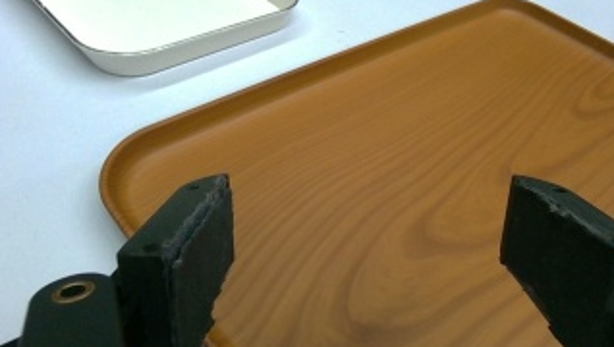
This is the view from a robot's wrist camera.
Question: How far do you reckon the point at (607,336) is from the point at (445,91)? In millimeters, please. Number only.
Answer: 218

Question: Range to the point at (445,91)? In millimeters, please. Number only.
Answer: 266

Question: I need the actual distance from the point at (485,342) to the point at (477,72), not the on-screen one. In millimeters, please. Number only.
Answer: 196

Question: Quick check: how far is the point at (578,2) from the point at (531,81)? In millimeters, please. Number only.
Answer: 205

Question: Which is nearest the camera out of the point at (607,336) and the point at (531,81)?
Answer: point at (607,336)

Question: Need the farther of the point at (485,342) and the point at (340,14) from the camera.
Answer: point at (340,14)

